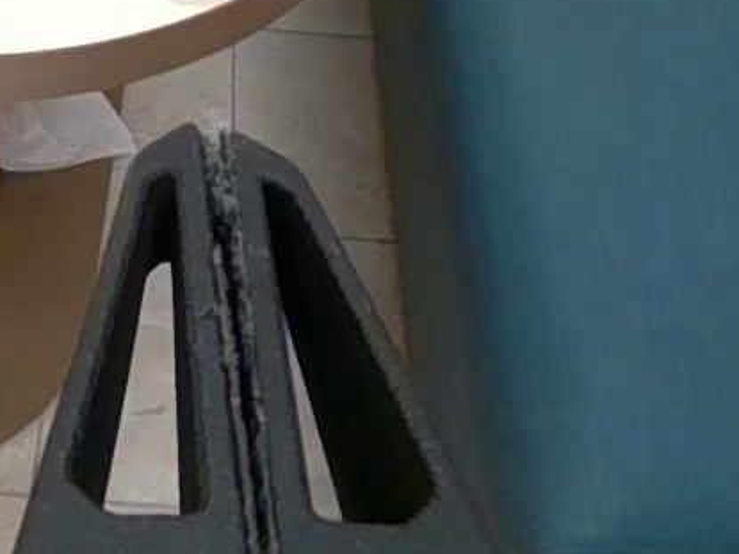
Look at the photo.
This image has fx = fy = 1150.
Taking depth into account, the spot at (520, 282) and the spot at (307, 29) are 810 mm apart.
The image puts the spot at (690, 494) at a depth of 631 mm.
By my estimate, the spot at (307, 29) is 1436 mm from the camera.
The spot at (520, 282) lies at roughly 707 mm from the camera.
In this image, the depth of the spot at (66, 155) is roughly 1220 mm.
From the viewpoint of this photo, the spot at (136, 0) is 333 mm away.
